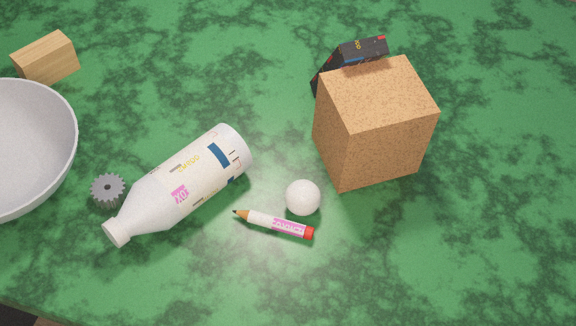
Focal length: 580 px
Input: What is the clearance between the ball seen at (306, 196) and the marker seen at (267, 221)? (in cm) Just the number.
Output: 0.8
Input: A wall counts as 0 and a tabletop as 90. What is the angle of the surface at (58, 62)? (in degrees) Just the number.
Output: 0
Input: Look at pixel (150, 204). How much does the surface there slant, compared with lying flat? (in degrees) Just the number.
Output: 36
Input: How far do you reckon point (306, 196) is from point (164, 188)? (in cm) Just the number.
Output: 14.7
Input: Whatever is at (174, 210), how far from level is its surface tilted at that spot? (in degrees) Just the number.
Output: 66
